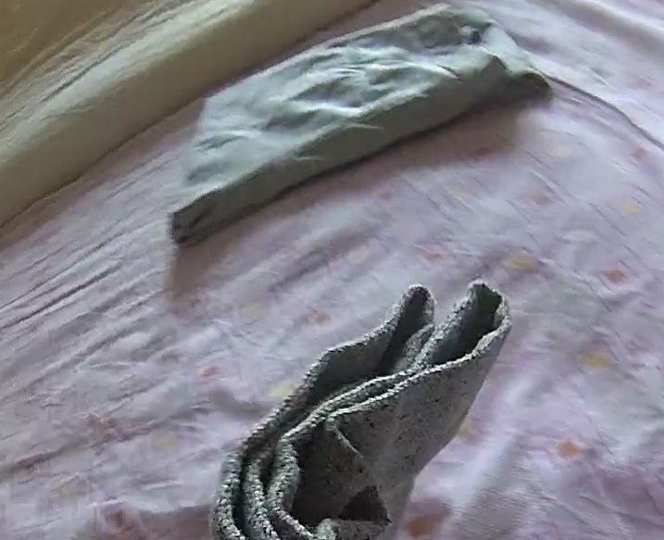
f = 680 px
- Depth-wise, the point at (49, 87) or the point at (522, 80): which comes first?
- the point at (522, 80)
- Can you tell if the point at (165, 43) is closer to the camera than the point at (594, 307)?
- no
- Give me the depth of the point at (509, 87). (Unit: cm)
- approximately 56.6 centimeters
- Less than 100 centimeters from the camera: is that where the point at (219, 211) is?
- yes
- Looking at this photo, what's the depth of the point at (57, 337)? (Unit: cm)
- approximately 57.5 centimeters
